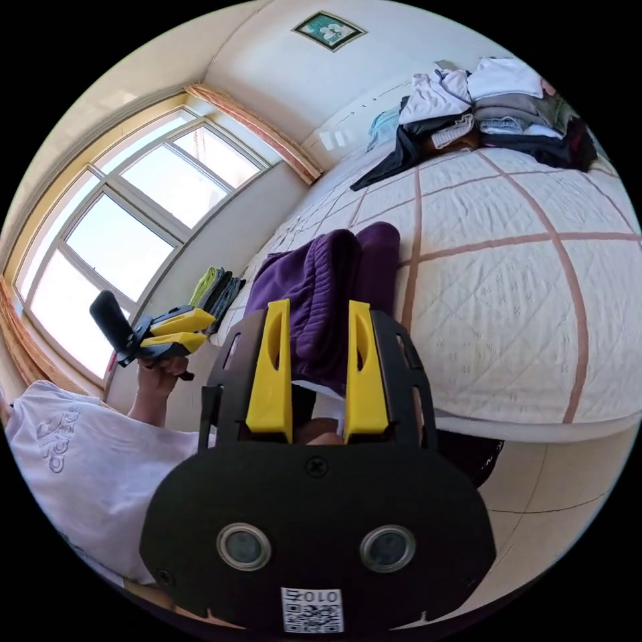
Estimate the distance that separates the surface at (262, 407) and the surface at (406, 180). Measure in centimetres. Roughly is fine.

~51 centimetres

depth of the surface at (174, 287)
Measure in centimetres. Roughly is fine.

~98 centimetres

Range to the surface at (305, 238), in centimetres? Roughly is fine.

~58 centimetres

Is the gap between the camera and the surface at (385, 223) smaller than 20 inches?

yes

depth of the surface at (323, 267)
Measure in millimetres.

~184 millimetres

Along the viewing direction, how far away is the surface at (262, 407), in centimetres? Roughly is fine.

~6 centimetres

